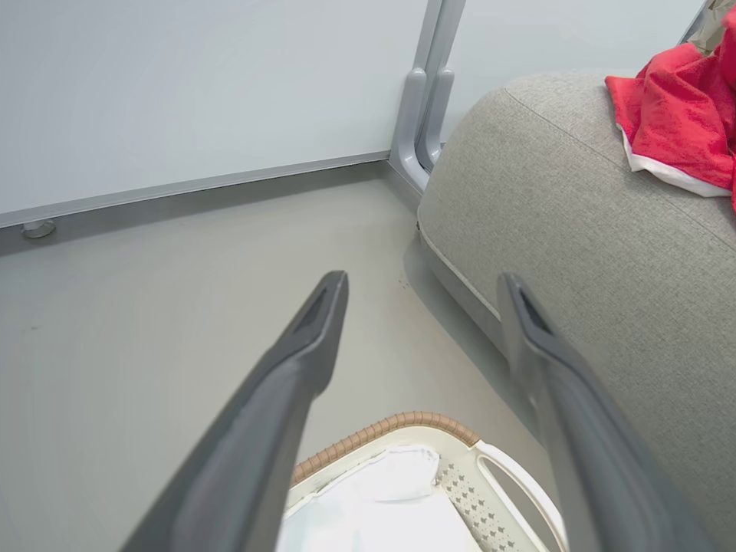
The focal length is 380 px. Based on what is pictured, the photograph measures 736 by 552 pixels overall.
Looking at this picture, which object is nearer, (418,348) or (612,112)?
(612,112)

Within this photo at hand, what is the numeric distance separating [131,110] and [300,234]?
26.2cm

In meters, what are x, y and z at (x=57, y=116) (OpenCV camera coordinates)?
(-0.362, -0.186, 0.472)

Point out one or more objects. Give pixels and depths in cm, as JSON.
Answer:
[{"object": "grey post", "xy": [424, 116], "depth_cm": 71.6}, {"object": "seat", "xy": [650, 323], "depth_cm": 31.1}]

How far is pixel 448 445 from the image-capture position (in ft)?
0.958

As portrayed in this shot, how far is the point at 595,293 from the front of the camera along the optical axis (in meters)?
0.347

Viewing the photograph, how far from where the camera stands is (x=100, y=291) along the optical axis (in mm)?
467

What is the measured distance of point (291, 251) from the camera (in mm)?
581

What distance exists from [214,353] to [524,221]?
376mm

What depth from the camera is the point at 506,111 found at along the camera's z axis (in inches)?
16.59

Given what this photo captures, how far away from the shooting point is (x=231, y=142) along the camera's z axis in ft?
1.988

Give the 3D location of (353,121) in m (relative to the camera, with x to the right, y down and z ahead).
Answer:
(-0.023, -0.271, 0.677)

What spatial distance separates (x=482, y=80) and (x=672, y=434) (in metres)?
0.668

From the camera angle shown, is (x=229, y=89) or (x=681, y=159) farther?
(x=229, y=89)

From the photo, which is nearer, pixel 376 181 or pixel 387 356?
pixel 387 356

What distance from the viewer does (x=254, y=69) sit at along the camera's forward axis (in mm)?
539

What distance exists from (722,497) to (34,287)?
74.0cm

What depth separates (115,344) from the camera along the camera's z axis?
42.6cm
